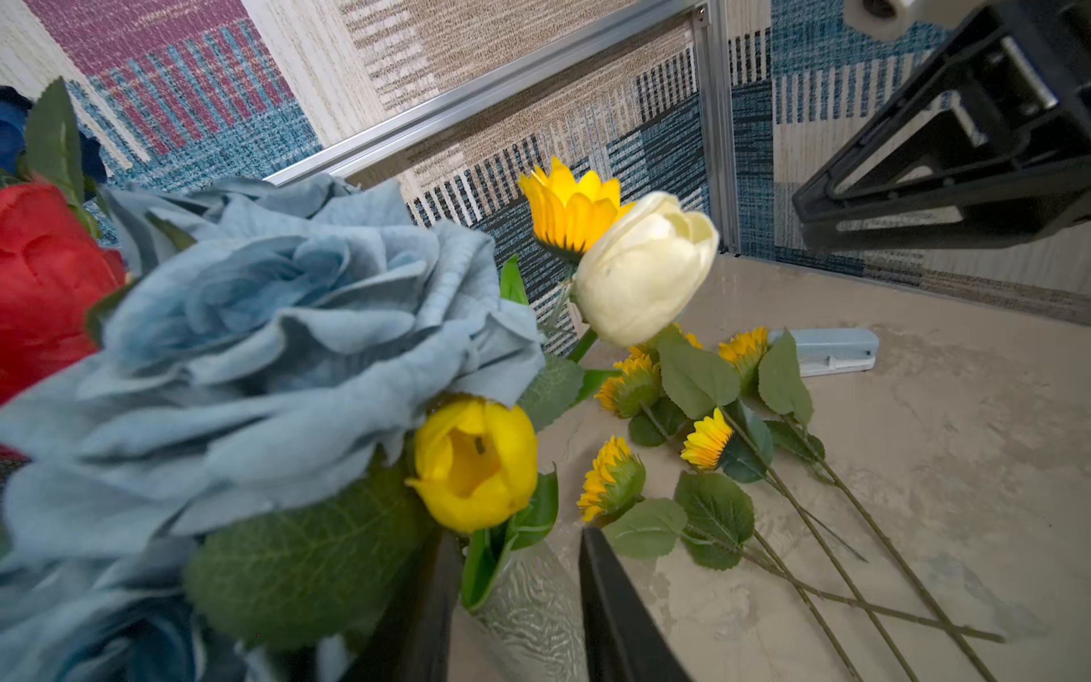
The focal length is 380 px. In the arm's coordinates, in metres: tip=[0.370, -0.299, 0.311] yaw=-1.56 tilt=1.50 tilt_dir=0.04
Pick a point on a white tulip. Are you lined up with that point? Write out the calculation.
White tulip: pixel (642, 273)
Going straight down, the gripper lands at: (528, 546)
Offset right in the image ≈ 0.048 m
Offset up in the image ≈ 0.051 m
Image right, in the arm's axes = (cos(yaw), sin(yaw)) = (cos(-1.56), sin(-1.56)) = (0.011, -1.000)
Image up, in the arm's axes = (-sin(yaw), cos(yaw)) = (1.000, 0.011)
Move = offset right · image right + offset up · image up = 0.048 · (0.011, -1.000) + 0.051 · (1.000, 0.011) = (0.052, -0.047) m
Goal = tip + move = (0.370, -0.299) + (0.052, -0.047) = (0.422, -0.346) m
Distance to move = √(0.052² + (-0.047)²) = 0.070 m
Lined up (within 0.02 m)? 0.070 ≥ 0.02, so no
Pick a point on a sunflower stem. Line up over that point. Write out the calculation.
Sunflower stem: pixel (797, 427)
Going straight down, the gripper lands at: (528, 546)
Offset right in the image ≈ 0.192 m
Offset up in the image ≈ 0.230 m
Image right, in the arm's axes = (cos(yaw), sin(yaw)) = (cos(-1.56), sin(-1.56)) = (0.011, -1.000)
Image up, in the arm's axes = (-sin(yaw), cos(yaw)) = (1.000, 0.011)
Move = offset right · image right + offset up · image up = 0.192 · (0.011, -1.000) + 0.230 · (1.000, 0.011) = (0.232, -0.189) m
Goal = tip + move = (0.370, -0.299) + (0.232, -0.189) = (0.602, -0.488) m
Distance to move = √(0.232² + (-0.189)²) = 0.299 m
Already lined up (within 0.02 m)? 0.299 ≥ 0.02, so no
